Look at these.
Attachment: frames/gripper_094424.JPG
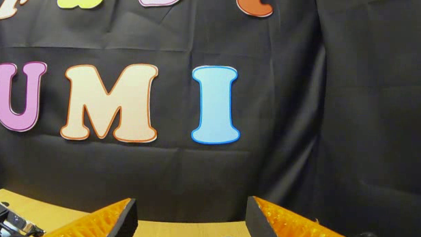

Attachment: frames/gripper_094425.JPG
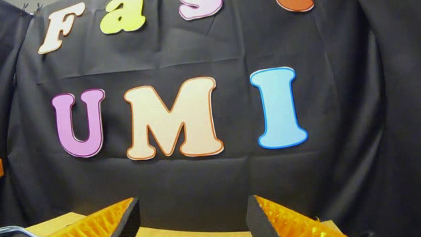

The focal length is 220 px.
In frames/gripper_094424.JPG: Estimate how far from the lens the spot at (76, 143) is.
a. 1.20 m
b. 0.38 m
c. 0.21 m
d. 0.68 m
d. 0.68 m
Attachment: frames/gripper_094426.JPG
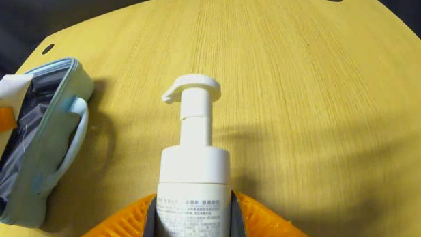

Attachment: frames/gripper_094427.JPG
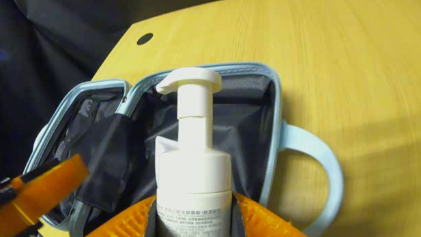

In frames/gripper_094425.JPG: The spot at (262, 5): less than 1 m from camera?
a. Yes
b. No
a. Yes
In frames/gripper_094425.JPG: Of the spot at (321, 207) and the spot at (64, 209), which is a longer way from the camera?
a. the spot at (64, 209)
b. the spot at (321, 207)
a. the spot at (64, 209)
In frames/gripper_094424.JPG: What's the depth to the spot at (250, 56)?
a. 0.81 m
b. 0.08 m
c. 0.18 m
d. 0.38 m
a. 0.81 m
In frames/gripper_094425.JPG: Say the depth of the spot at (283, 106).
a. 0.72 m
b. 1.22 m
a. 0.72 m
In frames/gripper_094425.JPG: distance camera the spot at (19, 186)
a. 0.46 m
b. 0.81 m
b. 0.81 m
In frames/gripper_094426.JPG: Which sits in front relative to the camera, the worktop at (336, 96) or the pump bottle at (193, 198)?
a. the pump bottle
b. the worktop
a. the pump bottle
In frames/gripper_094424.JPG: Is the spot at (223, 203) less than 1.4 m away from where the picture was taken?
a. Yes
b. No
a. Yes
